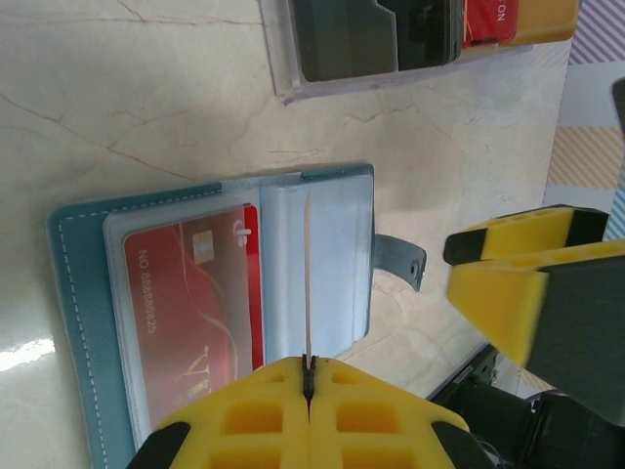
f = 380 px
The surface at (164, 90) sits 4.8 inches from the camera.
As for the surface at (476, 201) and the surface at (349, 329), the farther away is the surface at (476, 201).
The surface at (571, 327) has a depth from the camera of 4.8 inches.
